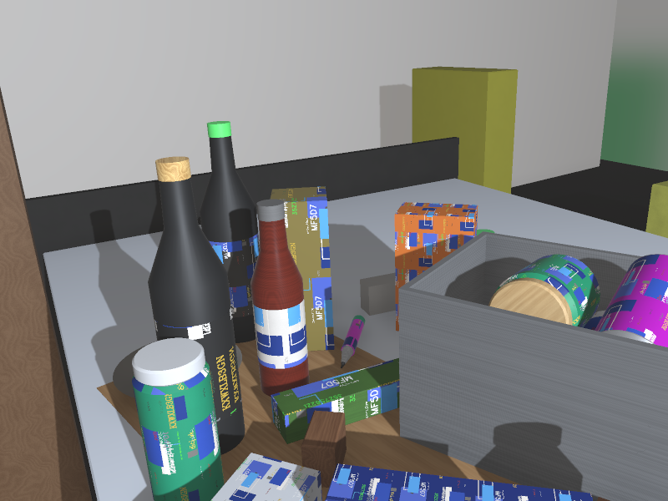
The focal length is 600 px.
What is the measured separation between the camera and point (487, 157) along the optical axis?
101.15 inches

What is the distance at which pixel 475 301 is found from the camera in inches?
28.49

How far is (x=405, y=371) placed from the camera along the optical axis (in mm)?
602

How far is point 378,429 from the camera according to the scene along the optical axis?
2.119ft

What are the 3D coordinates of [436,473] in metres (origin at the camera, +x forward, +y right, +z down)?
(0.579, 0.099, 0.215)

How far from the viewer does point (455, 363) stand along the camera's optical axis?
0.562 metres

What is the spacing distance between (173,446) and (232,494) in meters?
0.078

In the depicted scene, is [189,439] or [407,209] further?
[407,209]

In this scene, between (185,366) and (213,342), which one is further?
(213,342)

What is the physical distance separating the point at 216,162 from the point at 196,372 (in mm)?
350

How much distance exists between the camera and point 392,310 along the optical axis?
91.8 centimetres

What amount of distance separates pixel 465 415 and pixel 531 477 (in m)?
0.078

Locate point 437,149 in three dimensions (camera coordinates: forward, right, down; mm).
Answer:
(1655, 284, -278)

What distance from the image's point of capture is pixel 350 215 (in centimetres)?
140.7

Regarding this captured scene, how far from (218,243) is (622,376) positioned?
0.510m

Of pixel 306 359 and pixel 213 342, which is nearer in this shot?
pixel 213 342

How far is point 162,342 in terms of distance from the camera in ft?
1.763
